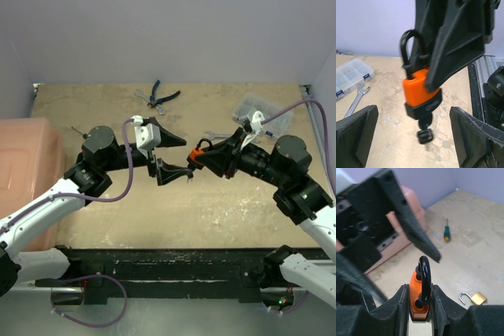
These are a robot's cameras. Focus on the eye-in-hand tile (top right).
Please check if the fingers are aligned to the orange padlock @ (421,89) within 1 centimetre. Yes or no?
no

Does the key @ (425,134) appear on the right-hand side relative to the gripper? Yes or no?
yes

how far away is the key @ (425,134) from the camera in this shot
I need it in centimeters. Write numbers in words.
eighteen centimetres

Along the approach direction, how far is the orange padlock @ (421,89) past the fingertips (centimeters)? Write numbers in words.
one centimetre

